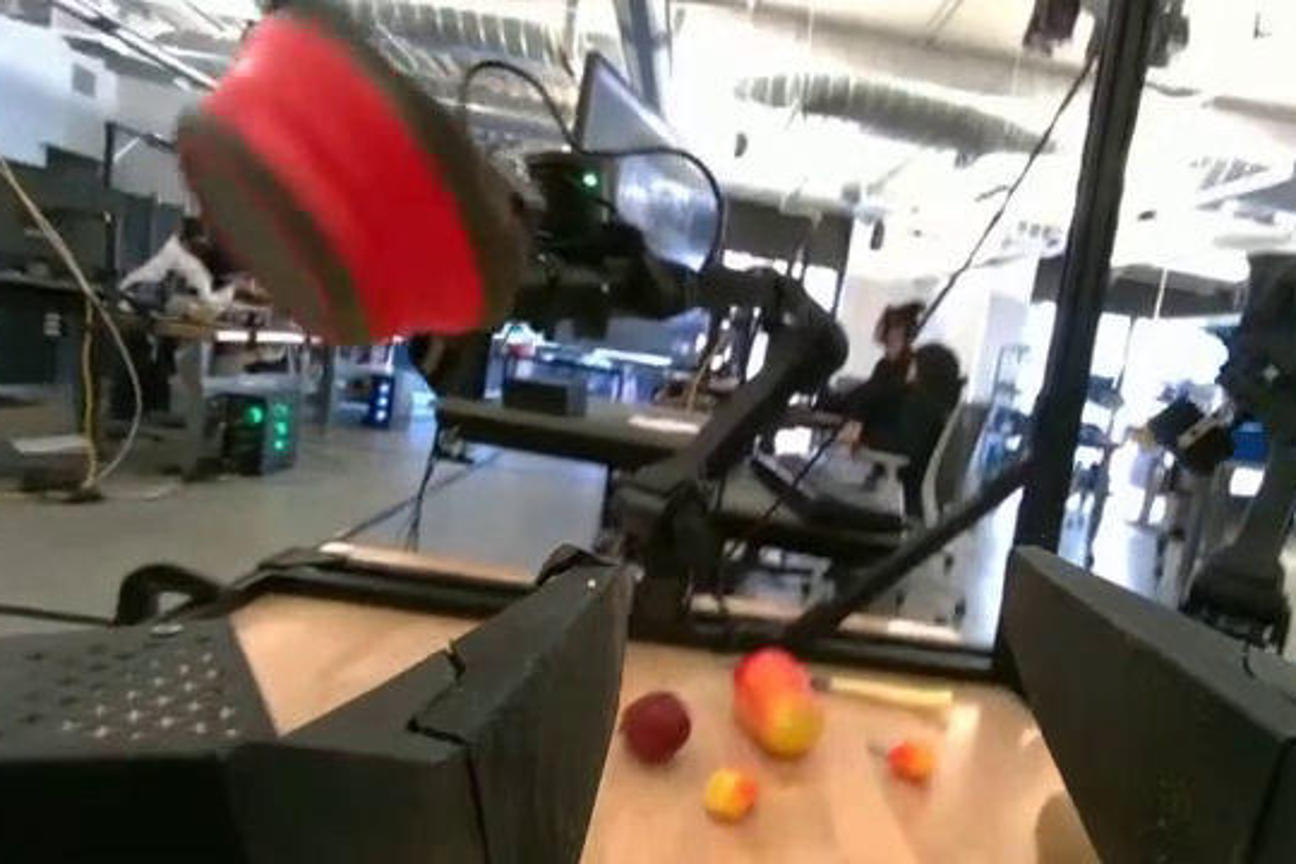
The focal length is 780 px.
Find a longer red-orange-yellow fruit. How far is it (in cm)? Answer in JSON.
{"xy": [778, 716], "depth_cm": 56.5}
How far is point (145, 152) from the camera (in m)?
4.93
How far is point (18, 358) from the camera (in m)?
4.04
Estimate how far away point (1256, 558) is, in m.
0.80
